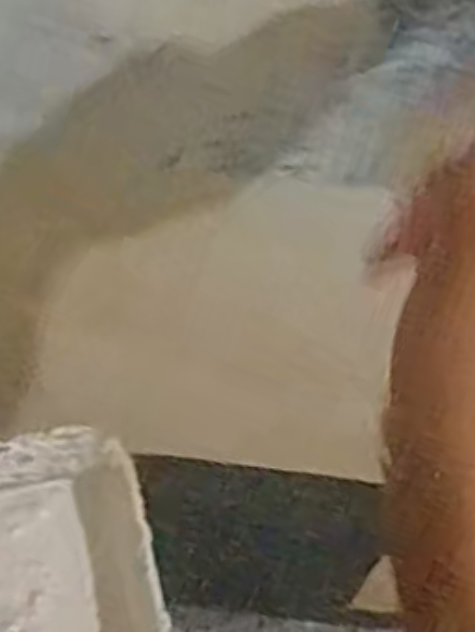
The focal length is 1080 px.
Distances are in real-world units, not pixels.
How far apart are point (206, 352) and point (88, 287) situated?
0.338 ft

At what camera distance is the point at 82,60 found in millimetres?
470

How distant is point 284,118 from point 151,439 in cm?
36.9

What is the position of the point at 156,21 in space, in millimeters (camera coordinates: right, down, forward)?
(-32, -114, 446)

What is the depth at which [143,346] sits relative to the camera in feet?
2.562

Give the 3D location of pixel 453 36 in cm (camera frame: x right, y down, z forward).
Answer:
(8.2, -10.5, 43.8)

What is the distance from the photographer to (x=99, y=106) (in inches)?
19.56

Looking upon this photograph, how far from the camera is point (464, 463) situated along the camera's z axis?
29.1 centimetres

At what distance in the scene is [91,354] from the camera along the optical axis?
2.518ft

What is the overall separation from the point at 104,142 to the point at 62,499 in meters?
0.167

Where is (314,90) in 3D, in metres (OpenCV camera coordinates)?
(0.032, -0.093, 0.474)

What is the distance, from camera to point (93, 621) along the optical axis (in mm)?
461

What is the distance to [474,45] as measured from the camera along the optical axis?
442 millimetres

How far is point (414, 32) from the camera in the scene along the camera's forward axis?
0.438 m

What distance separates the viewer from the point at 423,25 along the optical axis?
1.425 feet
